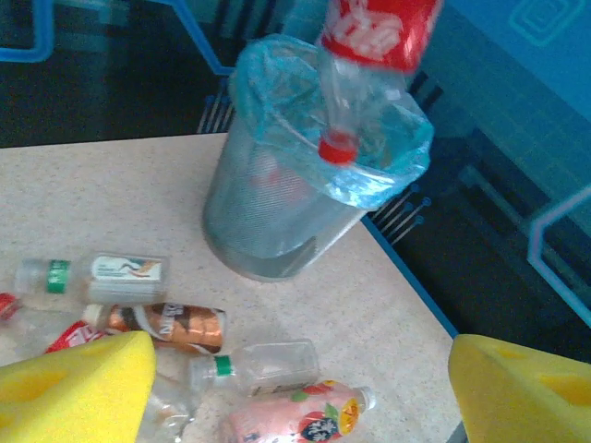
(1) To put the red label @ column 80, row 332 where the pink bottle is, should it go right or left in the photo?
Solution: right
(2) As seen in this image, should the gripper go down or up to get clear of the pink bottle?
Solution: up
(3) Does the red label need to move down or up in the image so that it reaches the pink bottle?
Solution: down
